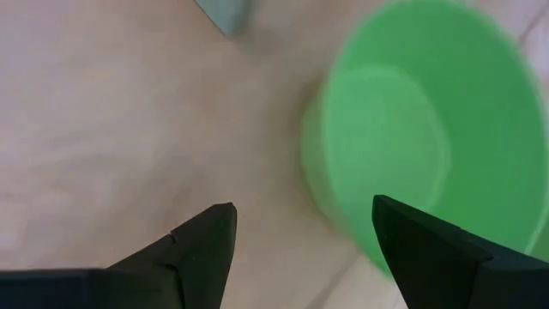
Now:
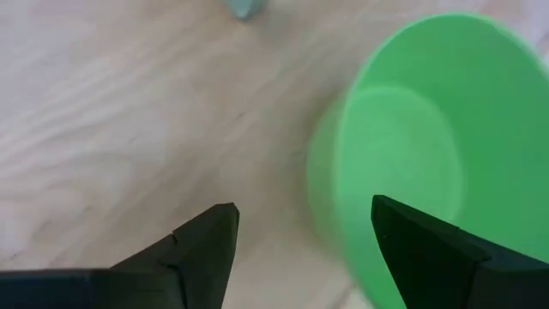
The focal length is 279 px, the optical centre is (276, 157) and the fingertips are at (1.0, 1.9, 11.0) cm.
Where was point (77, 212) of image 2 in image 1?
[72, 213]
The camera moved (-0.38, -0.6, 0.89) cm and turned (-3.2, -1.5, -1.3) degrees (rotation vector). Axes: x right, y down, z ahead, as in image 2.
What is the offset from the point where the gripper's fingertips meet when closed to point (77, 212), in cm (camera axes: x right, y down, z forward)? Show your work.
In image 1: (72, 213)
Lens distortion: small
Without the rotation = (72, 213) rotated by (3.2, 1.5, 1.3) degrees = (84, 192)
Parallax in y = 192 - 212 = -20 px
Pixels from centre = 192 - 157 = 35 px
Depth = (focal length * move down - pixels from centre * move ahead) / parallax = (279 * (-0.6) - 35 * 0.89) / (-20) = (-167.4 - 31.15) / (-20) = -198.55 / (-20) = 9.9 cm
Right of the camera = (x - centre x) * depth / focal length = (77 - 276) * 9.9 / 279 = -7.1 cm
Down from the camera = (y - centre y) * depth / focal length = (212 - 157) * 9.9 / 279 = 2.0 cm
Offset = (right, down, depth) - fingertips = (-7.1, 2.0, 9.9) - (1.0, 1.9, 11.0) = (-8.1, 0.1, -1.1) cm
Between the fingers? no
